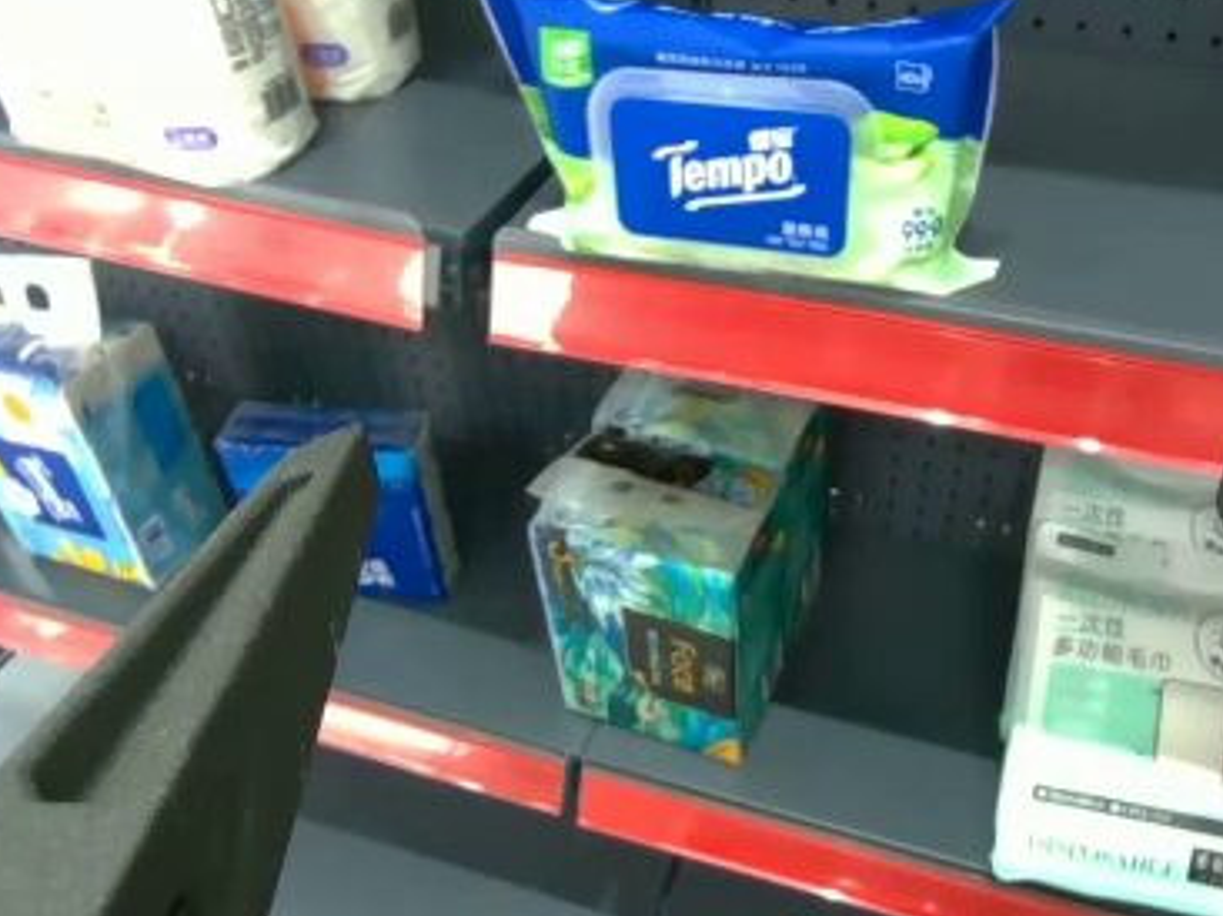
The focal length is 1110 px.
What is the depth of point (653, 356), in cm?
46.3
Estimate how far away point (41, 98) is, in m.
0.50
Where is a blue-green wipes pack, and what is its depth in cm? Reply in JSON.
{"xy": [743, 132], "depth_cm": 40.7}
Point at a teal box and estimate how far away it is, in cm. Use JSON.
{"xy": [673, 553], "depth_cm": 61.9}
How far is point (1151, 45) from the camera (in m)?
0.61
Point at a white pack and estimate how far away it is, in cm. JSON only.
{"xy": [1151, 687], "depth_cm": 68.4}
